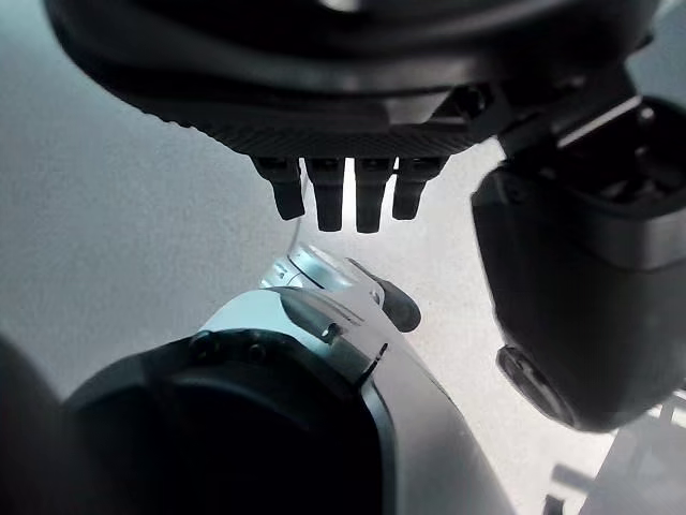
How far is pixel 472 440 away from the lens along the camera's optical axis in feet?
0.39

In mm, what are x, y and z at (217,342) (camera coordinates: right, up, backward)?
(-41, -21, -94)

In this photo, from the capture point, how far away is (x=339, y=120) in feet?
0.20

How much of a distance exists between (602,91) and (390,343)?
0.09 metres

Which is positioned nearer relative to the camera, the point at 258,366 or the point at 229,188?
the point at 258,366

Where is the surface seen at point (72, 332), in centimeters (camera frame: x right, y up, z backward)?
(-57.1, -12.4, -64.6)

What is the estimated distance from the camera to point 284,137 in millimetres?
70

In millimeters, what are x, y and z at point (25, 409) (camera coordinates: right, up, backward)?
(-51, -21, -49)

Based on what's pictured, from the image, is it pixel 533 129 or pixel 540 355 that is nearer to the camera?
pixel 533 129

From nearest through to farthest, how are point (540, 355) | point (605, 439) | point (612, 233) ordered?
point (612, 233) → point (540, 355) → point (605, 439)

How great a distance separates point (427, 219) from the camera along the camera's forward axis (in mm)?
560

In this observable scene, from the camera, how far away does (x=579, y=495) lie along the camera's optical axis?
56.6 centimetres

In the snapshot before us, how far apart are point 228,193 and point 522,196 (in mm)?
599

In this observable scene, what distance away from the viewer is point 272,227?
599mm

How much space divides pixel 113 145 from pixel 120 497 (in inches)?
30.64

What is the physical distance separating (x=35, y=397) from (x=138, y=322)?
2.270 ft

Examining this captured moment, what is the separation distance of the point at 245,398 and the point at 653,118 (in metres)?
0.12

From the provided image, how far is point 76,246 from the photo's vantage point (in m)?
0.64

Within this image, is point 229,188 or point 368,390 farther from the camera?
point 229,188

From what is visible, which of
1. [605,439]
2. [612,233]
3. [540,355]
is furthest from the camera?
[605,439]

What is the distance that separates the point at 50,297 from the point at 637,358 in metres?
0.89

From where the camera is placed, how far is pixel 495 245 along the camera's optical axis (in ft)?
0.35

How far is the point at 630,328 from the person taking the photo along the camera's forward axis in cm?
8.9
